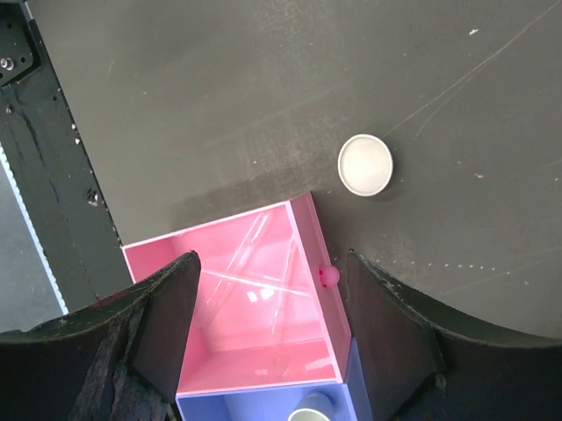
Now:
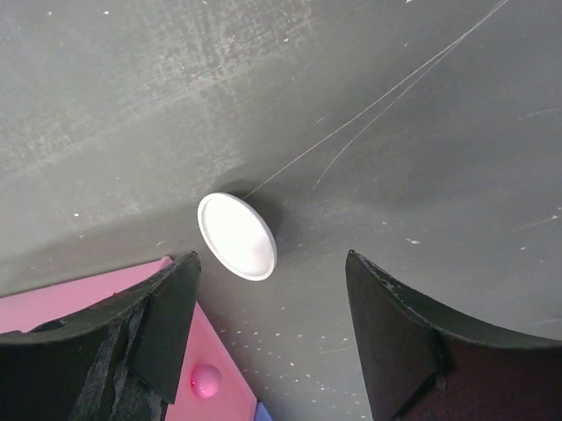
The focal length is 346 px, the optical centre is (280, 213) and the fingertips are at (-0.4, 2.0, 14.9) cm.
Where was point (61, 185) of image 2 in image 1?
[252, 141]
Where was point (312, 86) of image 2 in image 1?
[416, 78]
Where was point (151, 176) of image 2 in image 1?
[312, 133]
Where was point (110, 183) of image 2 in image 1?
[283, 139]
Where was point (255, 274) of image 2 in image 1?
[371, 192]
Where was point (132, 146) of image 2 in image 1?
[304, 115]
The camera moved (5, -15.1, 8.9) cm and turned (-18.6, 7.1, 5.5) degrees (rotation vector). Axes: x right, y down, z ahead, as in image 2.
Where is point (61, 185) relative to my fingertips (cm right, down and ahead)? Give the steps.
In image 1: (252, 141)
Lens distortion: small
Corrected for the turn = (252, 141) rotated by (18.6, -7.1, -5.5) degrees = (187, 13)
Disparity in y = 13 - 185 = -172 px
Pixels from centre = 13 - 213 = -200 px
Depth = (focal length * move down - pixels from centre * move ahead) / disparity = (346 * (-15.1) - (-200) * 8.9) / (-172) = (-5224.6 - (-1780)) / (-172) = -3444.6 / (-172) = 20.0 cm
Right of the camera ≈ -12.9 cm
Down from the camera ≈ -1.6 cm
From the fingertips = (right, down, depth) - fingertips = (-12.9, -1.6, 20.0) - (-0.4, 2.0, 14.9) = (-12.5, -3.6, 5.1) cm
Is that point where the fingertips would close? no
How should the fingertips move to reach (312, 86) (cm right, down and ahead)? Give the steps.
In image 1: (416, 78)
Lens distortion: small
Corrected for the turn = (416, 78) rotated by (18.6, -7.1, -5.5) degrees = (370, -80)
Disparity in y = -80 - 86 = -166 px
Pixels from centre = -80 - 213 = -293 px
Depth = (focal length * move down - pixels from centre * move ahead) / disparity = (346 * (-15.1) - (-293) * 8.9) / (-166) = (-5224.6 - (-2607.7)) / (-166) = -2616.9 / (-166) = 15.8 cm
Right of the camera = (x - centre x) * depth / focal length = (312 - 280) * 15.8 / 346 = 1.5 cm
Down from the camera = (y - centre y) * depth / focal length = (86 - 213) * 15.8 / 346 = -5.8 cm
From the fingertips = (right, down, depth) - fingertips = (1.5, -5.8, 15.8) - (-0.4, 2.0, 14.9) = (1.9, -7.8, 0.9) cm
Is that point where the fingertips would close? no
